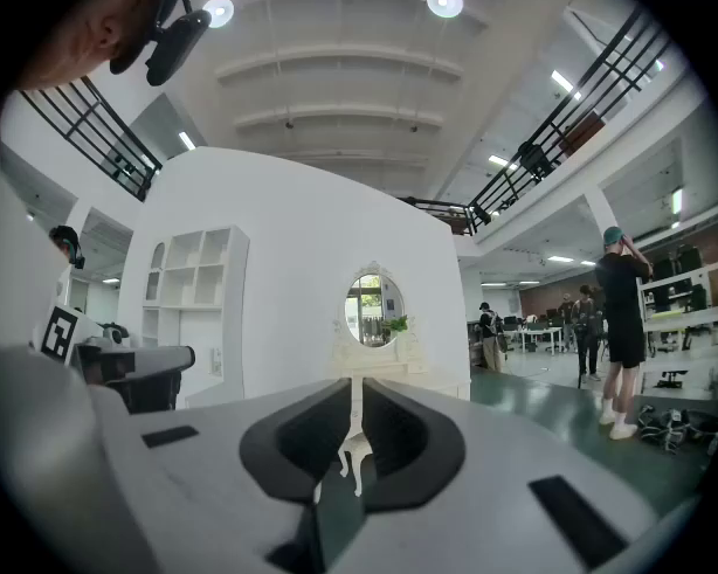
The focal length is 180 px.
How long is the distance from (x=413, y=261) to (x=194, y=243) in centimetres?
191.4

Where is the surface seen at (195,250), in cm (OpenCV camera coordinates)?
(-139.0, -31.4, 116.6)

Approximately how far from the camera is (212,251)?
120.4 cm

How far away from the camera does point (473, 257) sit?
3394 mm

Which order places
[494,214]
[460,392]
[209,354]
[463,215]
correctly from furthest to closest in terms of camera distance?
[463,215] → [494,214] → [460,392] → [209,354]

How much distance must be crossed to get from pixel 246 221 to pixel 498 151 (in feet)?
19.526

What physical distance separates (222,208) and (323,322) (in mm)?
1532

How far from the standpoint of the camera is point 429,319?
1359mm

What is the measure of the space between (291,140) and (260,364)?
518.5cm

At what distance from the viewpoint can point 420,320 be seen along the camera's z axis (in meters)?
1.345

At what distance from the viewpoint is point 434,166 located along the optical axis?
4.508m

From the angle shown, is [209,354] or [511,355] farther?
[511,355]

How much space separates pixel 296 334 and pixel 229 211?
4.537 feet

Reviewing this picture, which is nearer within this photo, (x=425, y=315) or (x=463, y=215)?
(x=425, y=315)

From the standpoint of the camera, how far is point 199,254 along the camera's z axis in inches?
42.97

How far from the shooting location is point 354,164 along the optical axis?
15.514ft

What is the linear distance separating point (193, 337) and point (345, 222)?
159.0 cm

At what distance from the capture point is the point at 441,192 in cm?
475.5

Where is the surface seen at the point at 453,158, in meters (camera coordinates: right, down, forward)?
(2.475, -3.373, 3.722)

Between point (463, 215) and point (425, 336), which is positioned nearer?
point (425, 336)

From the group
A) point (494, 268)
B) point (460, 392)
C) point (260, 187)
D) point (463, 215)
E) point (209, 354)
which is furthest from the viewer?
point (494, 268)

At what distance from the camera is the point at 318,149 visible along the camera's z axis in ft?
13.435

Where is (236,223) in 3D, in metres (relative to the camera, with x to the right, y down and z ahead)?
(-1.147, -0.598, 1.410)
